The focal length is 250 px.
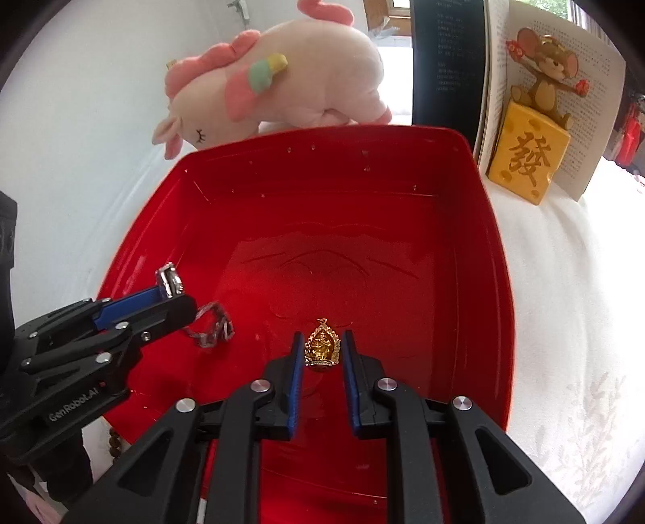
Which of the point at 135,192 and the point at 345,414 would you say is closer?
the point at 345,414

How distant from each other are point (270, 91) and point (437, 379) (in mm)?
289

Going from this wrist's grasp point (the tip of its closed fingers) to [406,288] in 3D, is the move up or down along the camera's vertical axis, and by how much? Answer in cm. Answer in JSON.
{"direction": "up", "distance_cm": 2.7}

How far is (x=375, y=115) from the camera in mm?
246

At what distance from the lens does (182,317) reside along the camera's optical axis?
0.394 ft

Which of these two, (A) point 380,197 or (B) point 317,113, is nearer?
(A) point 380,197

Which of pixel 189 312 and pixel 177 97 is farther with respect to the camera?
pixel 177 97

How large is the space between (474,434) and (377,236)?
151 millimetres

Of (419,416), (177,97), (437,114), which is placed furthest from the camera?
(177,97)

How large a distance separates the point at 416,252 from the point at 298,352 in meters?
0.11

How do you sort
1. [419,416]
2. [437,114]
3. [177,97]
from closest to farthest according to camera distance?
[419,416]
[437,114]
[177,97]

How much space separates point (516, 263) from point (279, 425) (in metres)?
0.19

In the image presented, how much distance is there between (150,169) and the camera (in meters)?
0.38

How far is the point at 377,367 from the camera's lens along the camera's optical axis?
91 mm

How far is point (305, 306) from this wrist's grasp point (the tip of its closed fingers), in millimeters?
42

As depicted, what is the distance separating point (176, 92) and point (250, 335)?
29.7 cm

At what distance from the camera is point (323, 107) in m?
0.24

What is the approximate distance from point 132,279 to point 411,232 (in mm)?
230

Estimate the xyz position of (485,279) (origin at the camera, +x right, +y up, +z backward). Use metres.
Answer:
(0.077, -0.002, -0.100)

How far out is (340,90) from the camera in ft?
0.71

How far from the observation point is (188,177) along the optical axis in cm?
20.7

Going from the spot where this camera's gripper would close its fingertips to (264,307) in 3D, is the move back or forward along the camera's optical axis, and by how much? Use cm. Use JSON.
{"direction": "forward", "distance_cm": 4.3}

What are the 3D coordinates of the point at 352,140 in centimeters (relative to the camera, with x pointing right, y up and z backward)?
(2.2, 9.8, -16.1)

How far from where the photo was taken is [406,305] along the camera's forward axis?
151 millimetres

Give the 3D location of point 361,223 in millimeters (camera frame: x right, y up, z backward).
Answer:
(31, 41, -191)

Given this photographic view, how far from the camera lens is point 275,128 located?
303mm

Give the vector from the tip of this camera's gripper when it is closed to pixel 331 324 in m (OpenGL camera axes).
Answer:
(0.005, 0.005, -0.026)
